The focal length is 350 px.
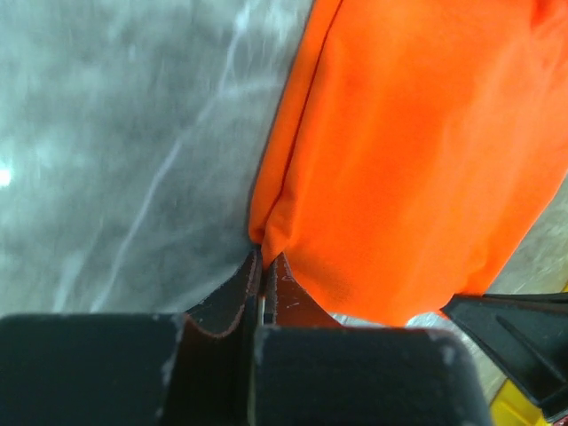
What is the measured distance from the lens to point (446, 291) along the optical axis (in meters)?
0.223

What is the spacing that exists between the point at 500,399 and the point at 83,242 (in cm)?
56.3

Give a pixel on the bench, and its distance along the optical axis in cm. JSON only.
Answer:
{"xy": [116, 133], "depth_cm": 10.5}

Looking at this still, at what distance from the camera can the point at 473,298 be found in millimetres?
237

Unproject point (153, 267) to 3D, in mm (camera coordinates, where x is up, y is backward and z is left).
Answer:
(-20, -129, 48)

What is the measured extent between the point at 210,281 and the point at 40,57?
3.75 inches

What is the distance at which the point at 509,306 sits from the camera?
0.736ft

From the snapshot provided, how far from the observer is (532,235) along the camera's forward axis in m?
0.309

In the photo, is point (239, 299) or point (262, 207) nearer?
point (239, 299)

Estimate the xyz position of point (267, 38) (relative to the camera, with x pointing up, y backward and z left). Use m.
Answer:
(0.060, -0.117, 0.005)

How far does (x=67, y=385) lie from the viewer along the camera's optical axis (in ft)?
0.099

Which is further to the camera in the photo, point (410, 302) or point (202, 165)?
point (410, 302)

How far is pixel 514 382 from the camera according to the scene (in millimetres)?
219

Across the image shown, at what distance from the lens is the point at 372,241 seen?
0.500 ft

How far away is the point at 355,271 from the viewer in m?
0.155

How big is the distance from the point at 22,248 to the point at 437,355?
4.65 inches

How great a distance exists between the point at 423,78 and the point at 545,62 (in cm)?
9.4

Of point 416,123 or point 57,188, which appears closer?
point 57,188
